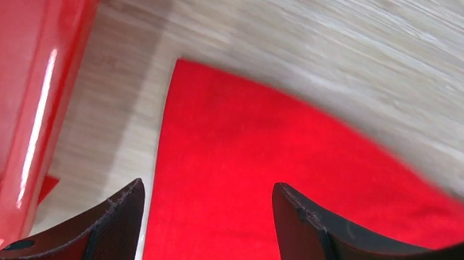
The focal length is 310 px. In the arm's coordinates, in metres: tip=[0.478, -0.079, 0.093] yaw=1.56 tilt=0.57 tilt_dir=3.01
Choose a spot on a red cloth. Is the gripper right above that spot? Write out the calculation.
Red cloth: pixel (237, 136)
Where the gripper would land: (203, 144)
Error right in the picture ≈ 0.024 m
Error up in the picture ≈ 0.005 m
Picture right, in the arm's axes = (cos(yaw), sin(yaw)) = (cos(1.56), sin(1.56)) = (0.011, 1.000)
Picture up, in the arm's axes = (-sin(yaw), cos(yaw)) = (-1.000, 0.011)
Move = error right × picture right + error up × picture up = 0.024 × (0.011, 1.000) + 0.005 × (-1.000, 0.011) = (-0.005, 0.024) m
Goal = tip + move = (0.478, -0.079) + (-0.005, 0.024) = (0.473, -0.055) m
Distance to move = √((-0.005)² + 0.024²) = 0.025 m
Lined up (within 0.02 m)? 0.025 ≥ 0.02, so no
